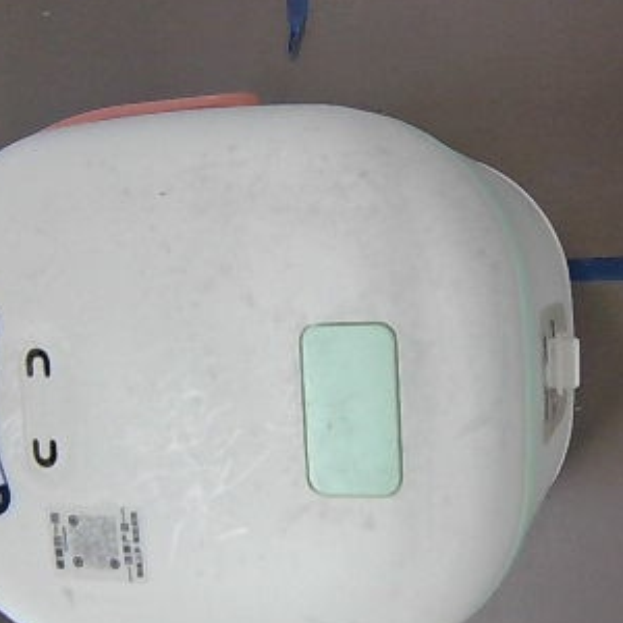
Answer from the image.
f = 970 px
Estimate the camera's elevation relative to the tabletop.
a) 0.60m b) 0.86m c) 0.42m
c
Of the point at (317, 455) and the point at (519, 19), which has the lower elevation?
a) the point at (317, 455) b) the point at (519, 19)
b
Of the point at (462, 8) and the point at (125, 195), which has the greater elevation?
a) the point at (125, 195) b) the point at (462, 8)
a
